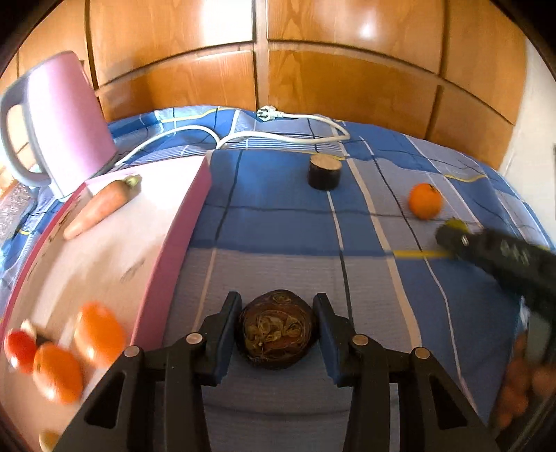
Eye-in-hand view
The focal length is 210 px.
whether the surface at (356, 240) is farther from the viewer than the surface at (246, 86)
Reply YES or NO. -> NO
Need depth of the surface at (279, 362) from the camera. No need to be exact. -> 9 cm
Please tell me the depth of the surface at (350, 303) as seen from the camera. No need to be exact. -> 13 cm
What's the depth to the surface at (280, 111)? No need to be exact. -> 34 cm
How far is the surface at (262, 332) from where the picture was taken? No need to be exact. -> 9 cm
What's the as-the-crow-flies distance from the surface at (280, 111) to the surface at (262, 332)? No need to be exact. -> 38 cm
